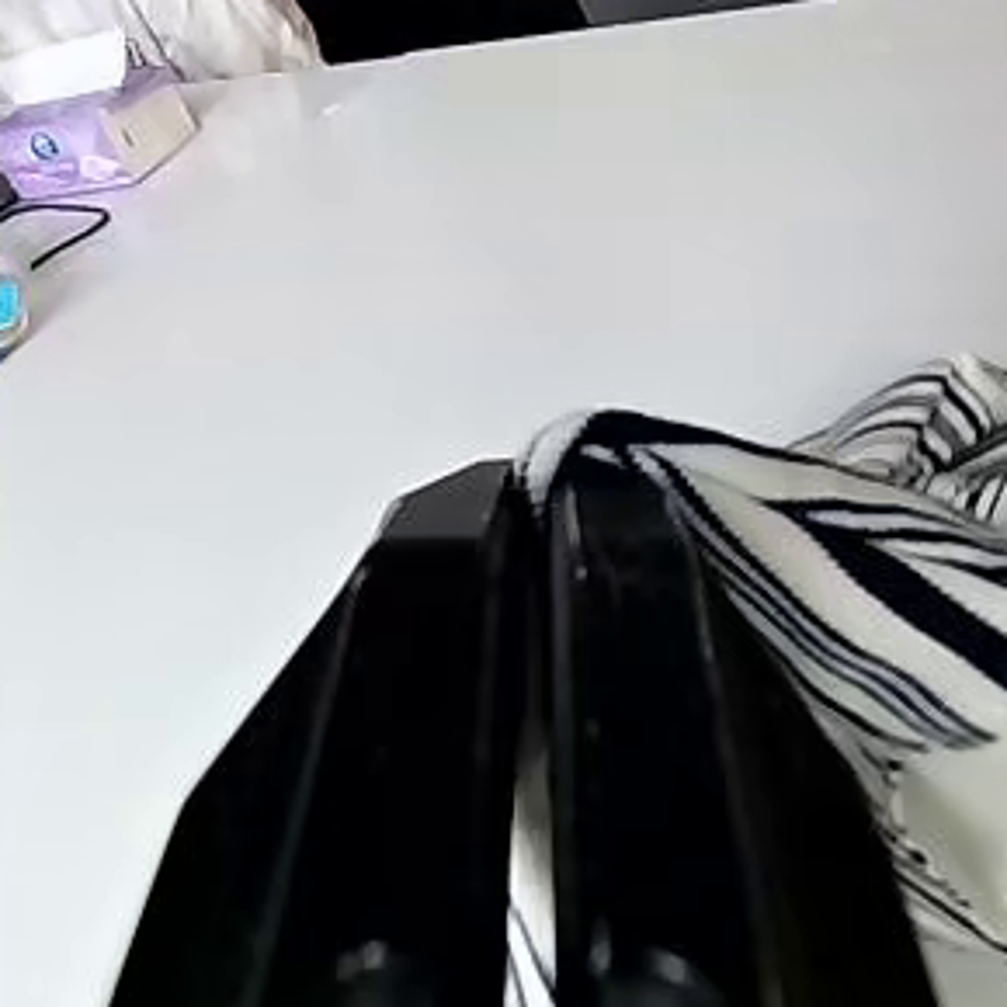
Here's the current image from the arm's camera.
Length of the tissue box at pixel <98, 140> (longest side)?
a) 157 millimetres
b) 294 millimetres
c) 84 millimetres
d) 553 millimetres
a)
Report the depth value at the tissue box at pixel <98, 140>.
a) 1198 millimetres
b) 815 millimetres
b)
